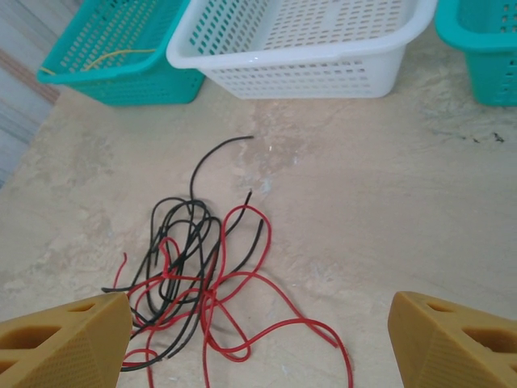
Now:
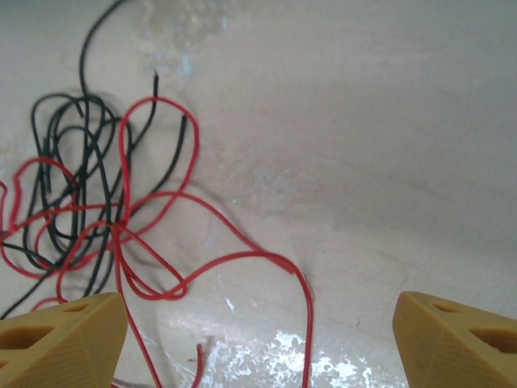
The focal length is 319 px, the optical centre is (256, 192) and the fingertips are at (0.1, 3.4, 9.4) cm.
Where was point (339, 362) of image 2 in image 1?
out of view
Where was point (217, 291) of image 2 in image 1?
[275, 357]
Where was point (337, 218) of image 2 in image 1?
[373, 304]
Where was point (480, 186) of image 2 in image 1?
[485, 288]
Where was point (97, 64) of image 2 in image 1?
[203, 180]
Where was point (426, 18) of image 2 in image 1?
[436, 168]
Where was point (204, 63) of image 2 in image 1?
[279, 185]
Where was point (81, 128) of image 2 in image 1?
[188, 221]
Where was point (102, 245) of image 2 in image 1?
[192, 307]
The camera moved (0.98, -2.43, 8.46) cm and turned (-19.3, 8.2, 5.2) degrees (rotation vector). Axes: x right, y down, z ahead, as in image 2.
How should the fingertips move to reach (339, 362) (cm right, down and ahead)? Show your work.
Same point in image 1: out of view, so can't triangulate
Depth by eye ≈ 19.0 cm
Right of the camera = (x − centre x) × depth ÷ focal length = (339 − 256) × 19.0 ÷ 319 = 4.9 cm
Down from the camera = (y − centre y) × depth ÷ focal length = (362 − 192) × 19.0 ÷ 319 = 10.1 cm
From the fingertips = (right, down, depth) − fingertips = (4.9, 10.1, 19.0) − (0.1, 3.4, 9.4) = (4.8, 6.7, 9.6) cm
Would closing now pinch that exact spot? no
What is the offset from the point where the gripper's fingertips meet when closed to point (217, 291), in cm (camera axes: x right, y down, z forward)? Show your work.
Same point in image 1: (275, 357)
Lens distortion: small
Corrected for the turn = (275, 357) rotated by (19.3, -8.2, -5.2) degrees = (238, 237)
Parallax in y = 237 − 291 = -54 px
Pixels from centre = 237 − 192 = 45 px
Depth = (focal length × move down − pixels from centre × move ahead) ÷ parallax = (319 × (-2.43) − 45 × 8.46) ÷ (-54) = (-775.17 − 380.7) ÷ (-54) = -1155.87 ÷ (-54) = 21.4 cm
Right of the camera = (x − centre x) × depth ÷ focal length = (217 − 256) × 21.4 ÷ 319 = -2.6 cm
Down from the camera = (y − centre y) × depth ÷ focal length = (291 − 192) × 21.4 ÷ 319 = 6.6 cm
From the fingertips = (right, down, depth) − fingertips = (-2.6, 6.6, 21.4) − (0.1, 3.4, 9.4) = (-2.7, 3.2, 12.0) cm
Would closing now pinch that exact spot? no
